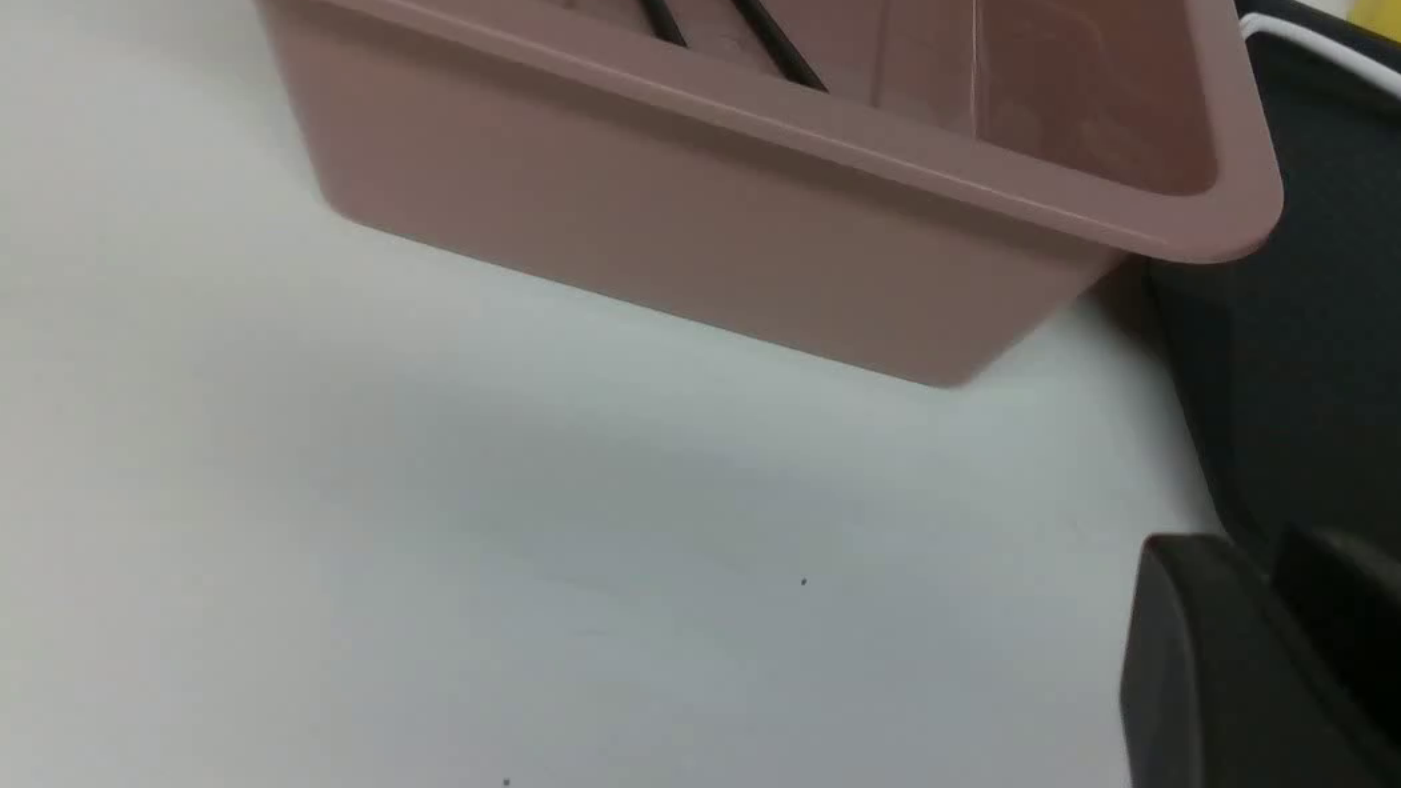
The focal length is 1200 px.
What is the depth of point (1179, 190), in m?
0.262
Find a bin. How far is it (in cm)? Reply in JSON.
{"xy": [869, 219], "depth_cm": 24.3}
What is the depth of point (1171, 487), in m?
0.305
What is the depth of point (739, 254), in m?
0.265
